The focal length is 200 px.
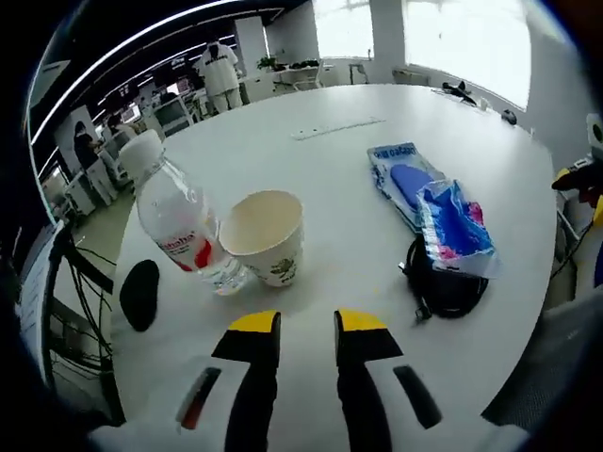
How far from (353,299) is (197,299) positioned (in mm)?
176

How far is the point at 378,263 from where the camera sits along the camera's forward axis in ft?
0.683

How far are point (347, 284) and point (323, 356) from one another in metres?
0.077

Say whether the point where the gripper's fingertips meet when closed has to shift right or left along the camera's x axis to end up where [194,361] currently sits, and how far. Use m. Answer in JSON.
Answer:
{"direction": "left", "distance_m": 0.041}

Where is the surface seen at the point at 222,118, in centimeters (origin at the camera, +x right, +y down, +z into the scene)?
(-35.9, -44.9, 69.5)

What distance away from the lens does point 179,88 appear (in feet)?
6.333

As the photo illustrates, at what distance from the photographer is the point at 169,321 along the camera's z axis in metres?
0.175

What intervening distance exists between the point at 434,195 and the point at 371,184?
10.3 cm

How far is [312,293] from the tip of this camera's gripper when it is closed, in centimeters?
7.3

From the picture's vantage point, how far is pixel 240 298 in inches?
7.70

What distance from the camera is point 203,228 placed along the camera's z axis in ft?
0.422

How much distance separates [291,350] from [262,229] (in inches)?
4.65

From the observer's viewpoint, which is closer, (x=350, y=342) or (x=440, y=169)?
(x=350, y=342)

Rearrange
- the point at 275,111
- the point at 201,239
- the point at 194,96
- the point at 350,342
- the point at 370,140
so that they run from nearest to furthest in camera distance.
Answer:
the point at 350,342 < the point at 201,239 < the point at 370,140 < the point at 275,111 < the point at 194,96

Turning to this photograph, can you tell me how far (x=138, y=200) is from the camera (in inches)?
3.73

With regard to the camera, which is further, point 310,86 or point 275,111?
point 310,86

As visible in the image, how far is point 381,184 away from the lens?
0.936 feet

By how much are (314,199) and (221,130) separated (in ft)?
1.639

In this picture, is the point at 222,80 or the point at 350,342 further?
the point at 222,80

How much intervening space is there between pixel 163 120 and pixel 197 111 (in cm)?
56.4

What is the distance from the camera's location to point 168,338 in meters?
0.160

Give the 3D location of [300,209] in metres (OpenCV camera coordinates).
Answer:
(-0.007, -0.013, 0.164)

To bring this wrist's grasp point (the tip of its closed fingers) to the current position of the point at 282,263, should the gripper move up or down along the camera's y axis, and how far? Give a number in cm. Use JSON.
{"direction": "up", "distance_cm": 2.0}

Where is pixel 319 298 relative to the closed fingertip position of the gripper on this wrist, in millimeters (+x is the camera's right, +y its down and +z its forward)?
(14, 23, 65)

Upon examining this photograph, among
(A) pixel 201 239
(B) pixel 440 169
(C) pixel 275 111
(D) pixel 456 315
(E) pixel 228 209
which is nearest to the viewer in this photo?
(A) pixel 201 239

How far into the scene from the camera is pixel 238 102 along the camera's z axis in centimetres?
222.2

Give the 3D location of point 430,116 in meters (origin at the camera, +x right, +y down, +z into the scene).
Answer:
(0.437, -0.390, 0.537)
